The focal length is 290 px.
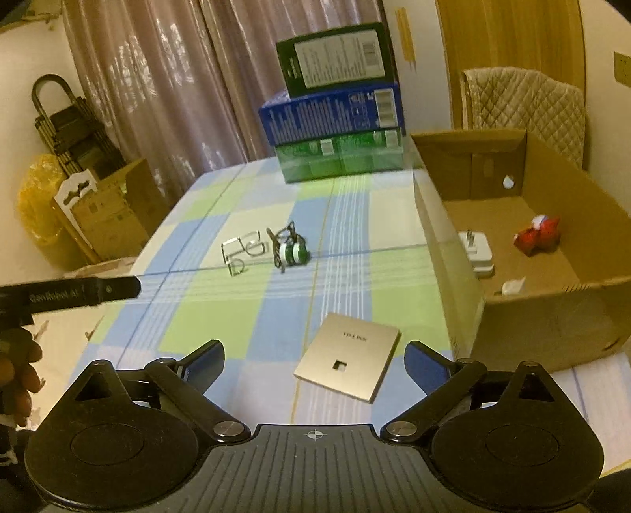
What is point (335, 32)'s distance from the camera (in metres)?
0.396

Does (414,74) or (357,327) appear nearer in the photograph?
(357,327)

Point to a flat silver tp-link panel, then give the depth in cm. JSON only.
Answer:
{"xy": [349, 357], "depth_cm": 29.6}

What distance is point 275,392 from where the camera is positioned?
293 mm

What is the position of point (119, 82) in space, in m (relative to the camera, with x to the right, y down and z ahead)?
(-1.207, -1.182, 1.248)

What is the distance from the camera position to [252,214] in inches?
22.89

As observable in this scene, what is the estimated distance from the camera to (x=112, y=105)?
1.358 metres

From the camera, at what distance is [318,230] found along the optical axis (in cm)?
48.9

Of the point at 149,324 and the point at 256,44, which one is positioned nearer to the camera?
the point at 149,324

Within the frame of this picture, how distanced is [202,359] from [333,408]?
198mm

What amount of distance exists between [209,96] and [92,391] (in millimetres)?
1732

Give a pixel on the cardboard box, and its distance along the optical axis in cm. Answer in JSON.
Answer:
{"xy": [512, 316], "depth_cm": 16.3}

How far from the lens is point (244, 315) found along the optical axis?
1.268ft

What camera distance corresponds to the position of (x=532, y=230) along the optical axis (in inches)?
12.31

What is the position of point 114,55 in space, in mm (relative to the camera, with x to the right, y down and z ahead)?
(-1209, -1319, 1108)

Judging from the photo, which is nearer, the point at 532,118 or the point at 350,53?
the point at 350,53

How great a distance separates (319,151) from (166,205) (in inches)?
43.02

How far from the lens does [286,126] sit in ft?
1.780

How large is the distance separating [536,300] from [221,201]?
66.2 centimetres
